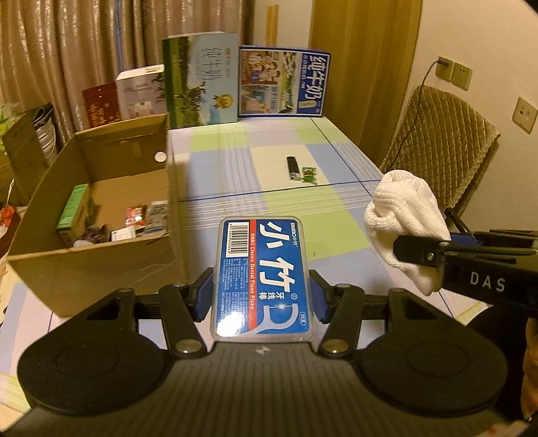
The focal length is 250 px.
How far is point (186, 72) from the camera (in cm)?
57.1
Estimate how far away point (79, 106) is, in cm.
121.8
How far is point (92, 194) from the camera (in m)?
0.449
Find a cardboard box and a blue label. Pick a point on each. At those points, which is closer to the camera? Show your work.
Cardboard box: at (141, 87), depth ≈ 55.7 cm
Blue label: at (262, 288), depth ≈ 13.0 cm
Compare the depths: 13.0 < 55.7
Closer to the camera: blue label
